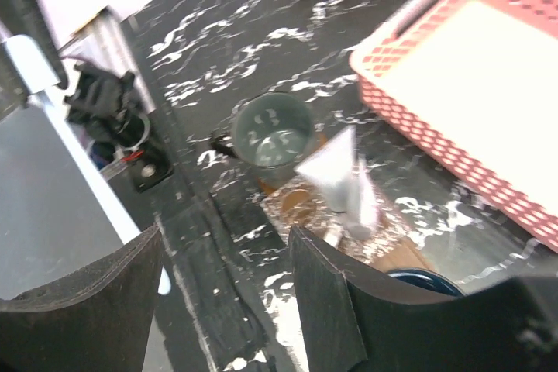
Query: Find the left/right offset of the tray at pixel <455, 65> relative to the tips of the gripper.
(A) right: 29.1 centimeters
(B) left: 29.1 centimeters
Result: A
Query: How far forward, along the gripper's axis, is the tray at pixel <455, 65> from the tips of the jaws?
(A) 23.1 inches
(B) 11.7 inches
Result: B
